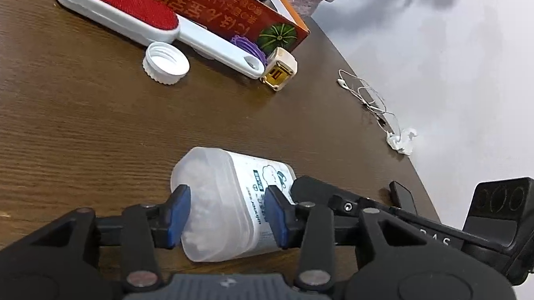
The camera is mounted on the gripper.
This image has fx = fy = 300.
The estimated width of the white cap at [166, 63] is 4.0 cm.
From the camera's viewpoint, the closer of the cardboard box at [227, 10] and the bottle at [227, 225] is the bottle.
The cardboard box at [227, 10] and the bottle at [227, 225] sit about 27.3 cm from each other.
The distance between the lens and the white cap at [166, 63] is 24.5 cm.
